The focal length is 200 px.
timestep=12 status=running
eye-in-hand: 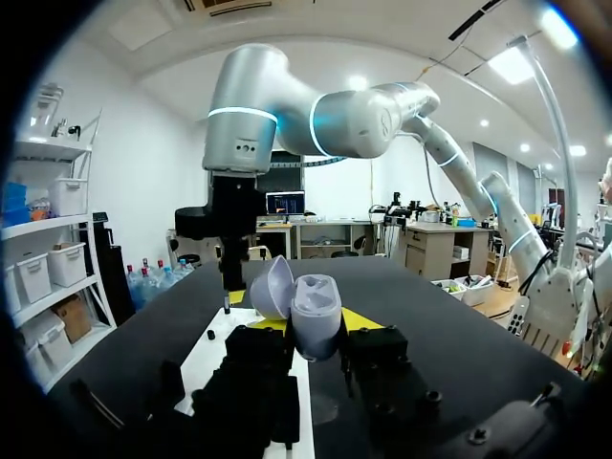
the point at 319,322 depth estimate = 0.1 meters.
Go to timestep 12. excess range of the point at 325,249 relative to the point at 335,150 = 2.3 meters.
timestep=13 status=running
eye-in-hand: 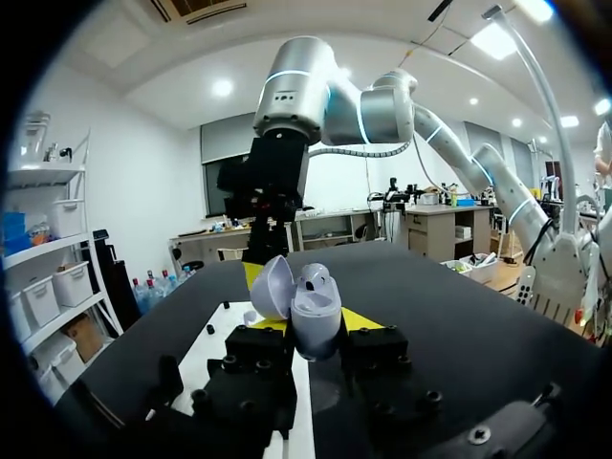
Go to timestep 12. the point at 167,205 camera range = 2.2 meters.
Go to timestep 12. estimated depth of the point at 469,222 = 1.8 meters.
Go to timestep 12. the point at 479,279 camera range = 1.4 meters.
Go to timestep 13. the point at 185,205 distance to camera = 2.6 meters.
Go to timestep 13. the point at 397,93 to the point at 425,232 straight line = 1.7 meters.
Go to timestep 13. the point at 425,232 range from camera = 1.7 meters.
